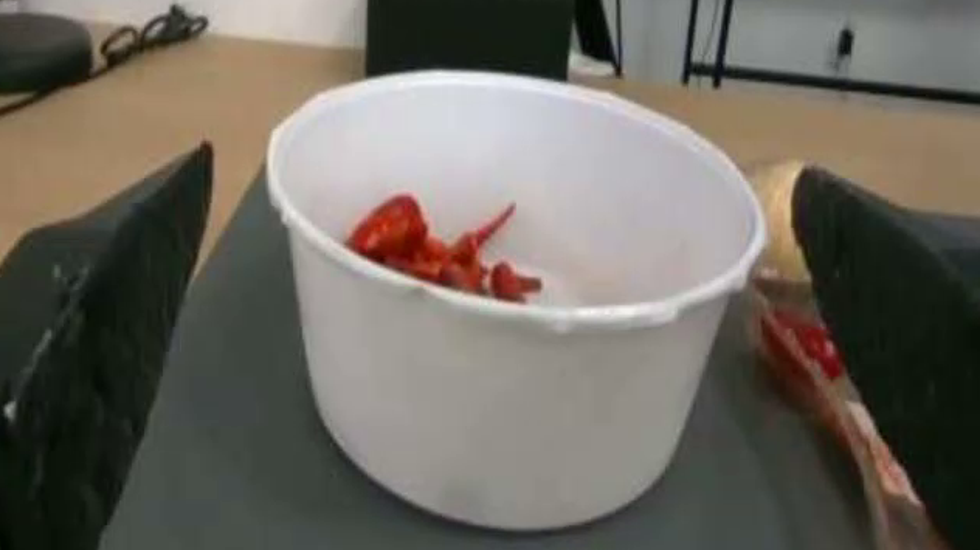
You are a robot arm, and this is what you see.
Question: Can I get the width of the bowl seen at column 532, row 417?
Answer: 7.2 inches

